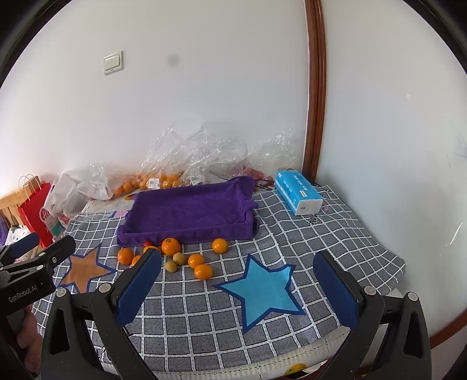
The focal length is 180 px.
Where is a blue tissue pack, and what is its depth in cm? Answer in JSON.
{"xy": [297, 195], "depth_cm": 46.5}
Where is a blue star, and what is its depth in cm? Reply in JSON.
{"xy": [262, 289], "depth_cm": 30.7}
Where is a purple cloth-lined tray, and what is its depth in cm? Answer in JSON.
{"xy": [190, 210], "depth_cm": 51.1}
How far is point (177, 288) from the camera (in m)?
0.30
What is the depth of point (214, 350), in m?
0.21
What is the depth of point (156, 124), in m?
0.59
